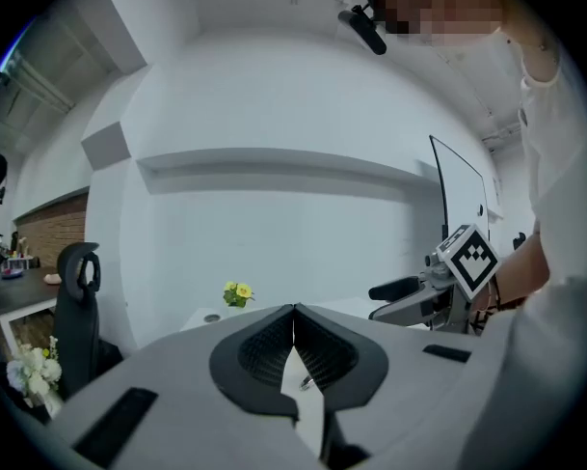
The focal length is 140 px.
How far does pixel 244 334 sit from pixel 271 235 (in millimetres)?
691

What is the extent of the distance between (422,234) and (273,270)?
3.805 ft

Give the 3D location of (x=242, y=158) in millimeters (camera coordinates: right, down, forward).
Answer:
(-264, -394, 674)

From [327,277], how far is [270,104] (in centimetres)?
99.5

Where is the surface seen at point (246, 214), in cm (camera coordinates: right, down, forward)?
(-24.6, -10.5, 73.0)

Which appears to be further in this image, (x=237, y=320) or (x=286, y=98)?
(x=286, y=98)

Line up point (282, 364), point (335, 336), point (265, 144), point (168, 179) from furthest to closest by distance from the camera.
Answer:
point (168, 179)
point (265, 144)
point (282, 364)
point (335, 336)

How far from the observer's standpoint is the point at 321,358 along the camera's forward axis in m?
0.07

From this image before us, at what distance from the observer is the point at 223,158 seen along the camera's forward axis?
0.65 meters

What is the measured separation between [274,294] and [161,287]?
2.173 ft

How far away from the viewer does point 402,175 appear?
0.79 metres

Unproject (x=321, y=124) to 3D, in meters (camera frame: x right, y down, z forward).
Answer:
(0.149, -0.575, 0.643)

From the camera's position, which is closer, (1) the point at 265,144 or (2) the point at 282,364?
(2) the point at 282,364

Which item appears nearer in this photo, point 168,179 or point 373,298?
point 373,298

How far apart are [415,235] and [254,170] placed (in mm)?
1212

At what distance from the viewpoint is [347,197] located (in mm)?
825

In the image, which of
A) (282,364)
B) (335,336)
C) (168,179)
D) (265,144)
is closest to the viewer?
(335,336)

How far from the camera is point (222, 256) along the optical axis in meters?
0.71

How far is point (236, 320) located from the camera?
3.20 inches

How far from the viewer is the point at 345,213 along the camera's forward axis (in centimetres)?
82.1

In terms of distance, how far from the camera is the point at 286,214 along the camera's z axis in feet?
2.51

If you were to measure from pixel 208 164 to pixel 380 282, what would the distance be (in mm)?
1270

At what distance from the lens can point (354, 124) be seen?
2.228ft
